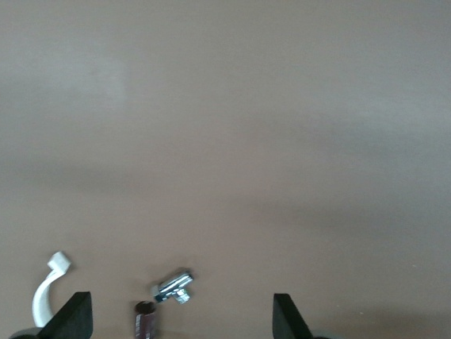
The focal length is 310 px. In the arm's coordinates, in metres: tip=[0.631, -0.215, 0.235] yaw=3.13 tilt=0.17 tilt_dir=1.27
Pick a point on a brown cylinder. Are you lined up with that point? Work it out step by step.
Brown cylinder: pixel (145, 309)
Where the gripper would land: (202, 196)
Offset right in the picture ≈ -0.082 m
Offset up in the picture ≈ -0.161 m
Picture right, in the arm's axes = (cos(yaw), sin(yaw)) = (cos(3.13), sin(3.13)) = (-1.000, 0.012)
Picture up, in the arm's axes = (-sin(yaw), cos(yaw)) = (-0.012, -1.000)
Move = offset right · picture right + offset up · picture up = -0.082 · (-1.000, 0.012) + (-0.161) · (-0.012, -1.000) = (0.084, 0.160) m
New position = tip + move = (0.631, -0.215) + (0.084, 0.160) = (0.715, -0.055) m
Distance to move = √(0.084² + 0.160²) = 0.181 m
Lined up (within 0.02 m)? 0.181 ≥ 0.02, so no
